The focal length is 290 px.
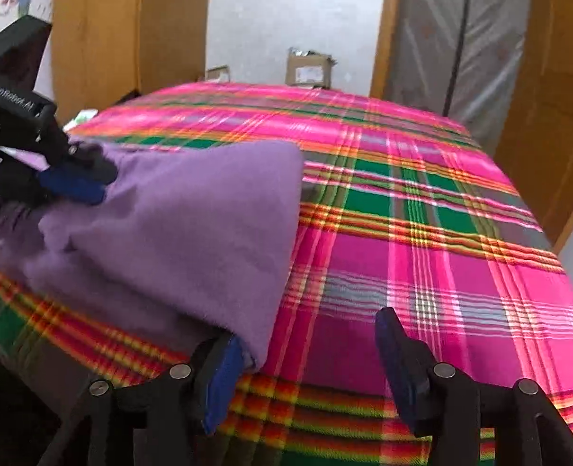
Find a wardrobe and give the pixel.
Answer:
[129,7]

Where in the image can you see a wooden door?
[570,102]

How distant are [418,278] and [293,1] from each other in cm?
155.0

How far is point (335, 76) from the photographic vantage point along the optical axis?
1317mm

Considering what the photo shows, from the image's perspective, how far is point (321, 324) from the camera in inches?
5.40

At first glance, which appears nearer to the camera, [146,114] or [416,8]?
[146,114]

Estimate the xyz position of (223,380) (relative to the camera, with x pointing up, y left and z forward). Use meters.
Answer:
(-0.046, 0.021, 0.082)

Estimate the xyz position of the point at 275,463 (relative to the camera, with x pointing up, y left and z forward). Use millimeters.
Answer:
(-84, 7, 83)

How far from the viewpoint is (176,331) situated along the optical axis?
0.126 metres

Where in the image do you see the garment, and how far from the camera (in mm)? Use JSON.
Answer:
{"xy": [186, 221], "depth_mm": 139}

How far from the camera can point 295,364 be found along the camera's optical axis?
11.9 centimetres

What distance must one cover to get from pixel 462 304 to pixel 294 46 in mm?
1522

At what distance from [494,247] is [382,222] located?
9.7cm

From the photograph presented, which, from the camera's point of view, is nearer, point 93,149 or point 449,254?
point 93,149

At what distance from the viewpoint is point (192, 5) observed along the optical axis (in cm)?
112.8

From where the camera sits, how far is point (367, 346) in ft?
0.414

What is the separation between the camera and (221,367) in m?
0.083

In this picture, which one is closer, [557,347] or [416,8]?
[557,347]

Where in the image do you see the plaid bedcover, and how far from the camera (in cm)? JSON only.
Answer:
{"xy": [414, 254], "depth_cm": 18.2}

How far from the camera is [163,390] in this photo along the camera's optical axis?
0.222ft

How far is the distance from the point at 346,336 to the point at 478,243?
0.142 metres
